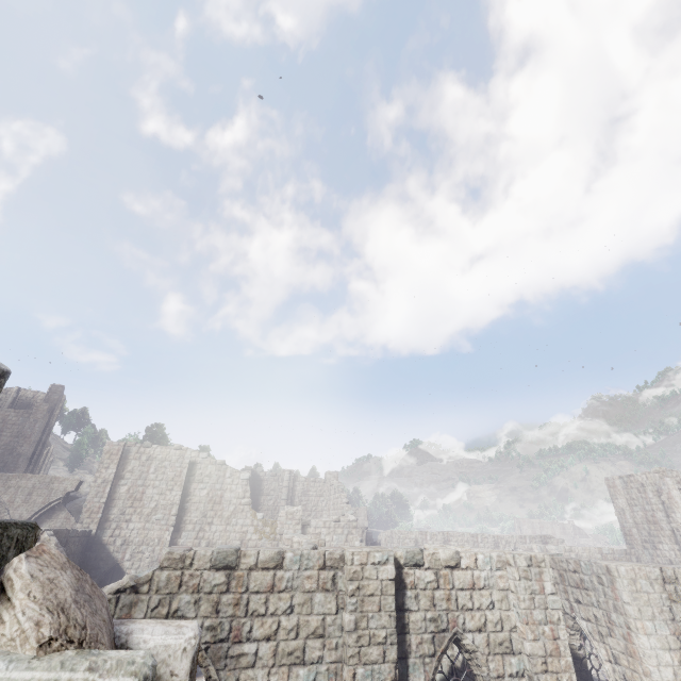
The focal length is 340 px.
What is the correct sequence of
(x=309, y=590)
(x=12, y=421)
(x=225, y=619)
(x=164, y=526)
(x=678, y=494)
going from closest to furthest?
(x=225, y=619) < (x=309, y=590) < (x=164, y=526) < (x=678, y=494) < (x=12, y=421)

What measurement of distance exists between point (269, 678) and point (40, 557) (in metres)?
9.47

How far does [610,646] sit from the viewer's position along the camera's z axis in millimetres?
10695

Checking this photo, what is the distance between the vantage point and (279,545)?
86.0ft

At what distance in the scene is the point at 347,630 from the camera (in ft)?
27.4

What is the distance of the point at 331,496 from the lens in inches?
1384

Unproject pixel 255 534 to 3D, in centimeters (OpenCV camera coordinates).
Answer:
(-649, 1491, 2614)

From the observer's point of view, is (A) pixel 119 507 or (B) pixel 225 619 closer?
(B) pixel 225 619

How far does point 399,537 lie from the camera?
30906 millimetres

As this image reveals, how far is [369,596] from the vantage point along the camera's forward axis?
882cm

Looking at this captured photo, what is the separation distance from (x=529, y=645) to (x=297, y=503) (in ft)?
99.4

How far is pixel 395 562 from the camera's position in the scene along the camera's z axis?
9633 millimetres

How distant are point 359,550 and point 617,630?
8.78 metres

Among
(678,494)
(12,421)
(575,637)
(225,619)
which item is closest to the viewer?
(225,619)

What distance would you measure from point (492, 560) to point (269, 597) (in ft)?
21.5

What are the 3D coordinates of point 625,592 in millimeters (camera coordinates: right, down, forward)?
(8699, 7691, 10406)

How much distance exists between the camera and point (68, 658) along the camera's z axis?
117cm

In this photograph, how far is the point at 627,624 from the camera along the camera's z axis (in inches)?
404

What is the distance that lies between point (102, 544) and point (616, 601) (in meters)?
29.2

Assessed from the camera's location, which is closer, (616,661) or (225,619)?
(225,619)

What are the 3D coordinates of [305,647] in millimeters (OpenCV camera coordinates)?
(-847, 7515, 8336)

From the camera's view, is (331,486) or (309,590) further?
(331,486)

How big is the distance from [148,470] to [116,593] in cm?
2127
